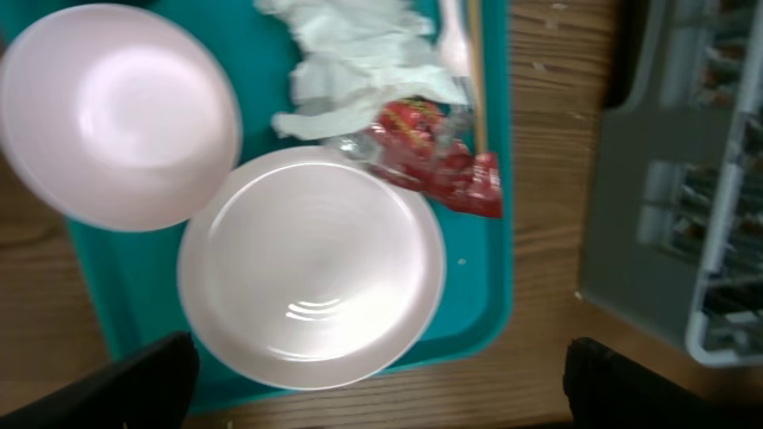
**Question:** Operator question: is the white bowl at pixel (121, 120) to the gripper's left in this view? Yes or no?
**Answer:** yes

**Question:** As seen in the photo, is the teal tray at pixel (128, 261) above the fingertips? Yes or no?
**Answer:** Yes.

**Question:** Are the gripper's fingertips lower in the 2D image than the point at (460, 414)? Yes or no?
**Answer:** No.

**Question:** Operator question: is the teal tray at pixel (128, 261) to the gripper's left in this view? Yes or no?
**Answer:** yes

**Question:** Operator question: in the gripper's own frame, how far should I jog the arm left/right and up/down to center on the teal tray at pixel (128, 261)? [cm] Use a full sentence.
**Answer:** The in-plane displacement from the gripper axis to the teal tray at pixel (128, 261) amounts to 17.9 centimetres left and 7.6 centimetres down.

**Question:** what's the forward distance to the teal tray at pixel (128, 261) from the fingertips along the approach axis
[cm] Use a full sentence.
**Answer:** The approach depth from the fingertips to the teal tray at pixel (128, 261) is about 15.8 centimetres.

